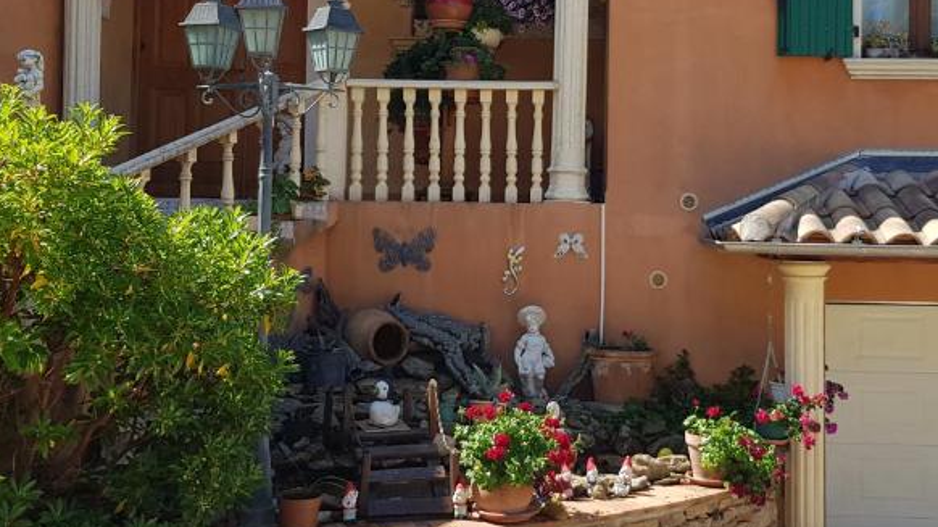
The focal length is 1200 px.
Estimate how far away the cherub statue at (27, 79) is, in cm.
757.4
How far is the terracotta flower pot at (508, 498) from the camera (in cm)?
661.7
